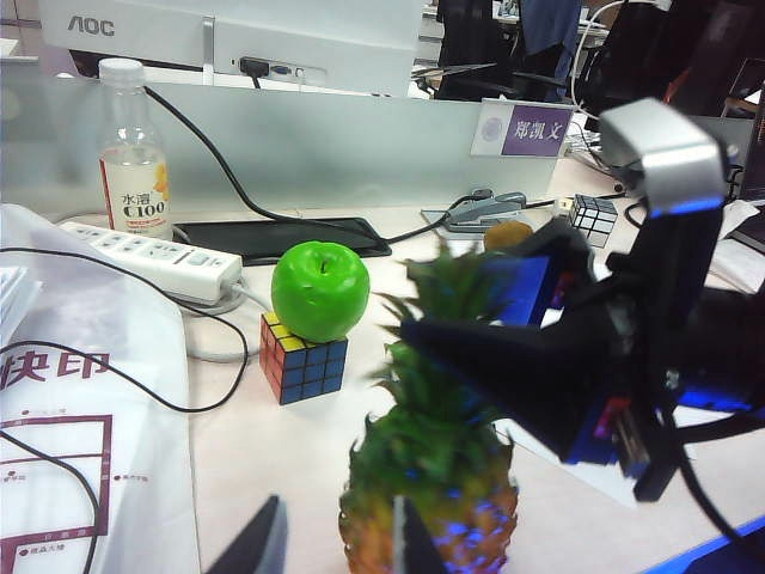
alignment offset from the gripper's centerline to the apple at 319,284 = left by 4.8 centimeters, down by 11.5 centimeters
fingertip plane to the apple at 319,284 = 29.3 centimeters
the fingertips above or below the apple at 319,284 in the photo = below
